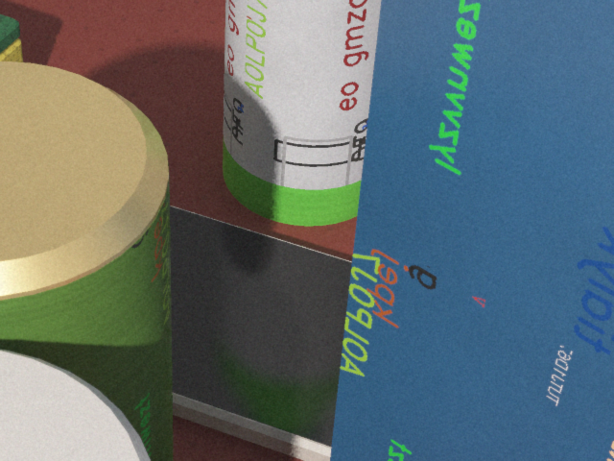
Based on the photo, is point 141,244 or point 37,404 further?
point 141,244

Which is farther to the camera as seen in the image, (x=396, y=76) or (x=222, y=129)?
(x=222, y=129)

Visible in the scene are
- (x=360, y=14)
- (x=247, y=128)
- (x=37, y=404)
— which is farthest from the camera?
(x=247, y=128)

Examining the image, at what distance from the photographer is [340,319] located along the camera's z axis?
0.38m

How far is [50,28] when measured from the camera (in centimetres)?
49.0

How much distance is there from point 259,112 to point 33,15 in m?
0.14

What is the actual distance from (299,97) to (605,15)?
0.19 m

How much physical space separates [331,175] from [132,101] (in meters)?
0.09

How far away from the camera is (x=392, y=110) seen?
0.783 feet

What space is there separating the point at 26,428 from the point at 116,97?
0.08 metres

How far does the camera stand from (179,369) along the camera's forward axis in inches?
14.27

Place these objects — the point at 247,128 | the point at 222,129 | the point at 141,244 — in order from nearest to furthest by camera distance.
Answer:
1. the point at 141,244
2. the point at 247,128
3. the point at 222,129

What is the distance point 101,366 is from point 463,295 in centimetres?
6.9

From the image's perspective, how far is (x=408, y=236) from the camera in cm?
25.3

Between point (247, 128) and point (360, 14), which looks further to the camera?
point (247, 128)

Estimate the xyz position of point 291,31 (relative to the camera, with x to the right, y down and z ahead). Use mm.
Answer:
(-4, -55, 372)

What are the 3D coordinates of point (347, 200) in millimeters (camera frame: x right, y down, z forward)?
(13, -9, 417)

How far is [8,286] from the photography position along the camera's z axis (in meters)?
0.23

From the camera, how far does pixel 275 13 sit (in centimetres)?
37.0

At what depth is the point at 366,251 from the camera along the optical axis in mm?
264

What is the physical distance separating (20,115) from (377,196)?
0.07 meters

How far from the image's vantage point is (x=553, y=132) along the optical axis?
0.712 feet

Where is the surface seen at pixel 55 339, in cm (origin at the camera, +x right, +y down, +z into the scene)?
(-4.4, 1.9, 23.8)
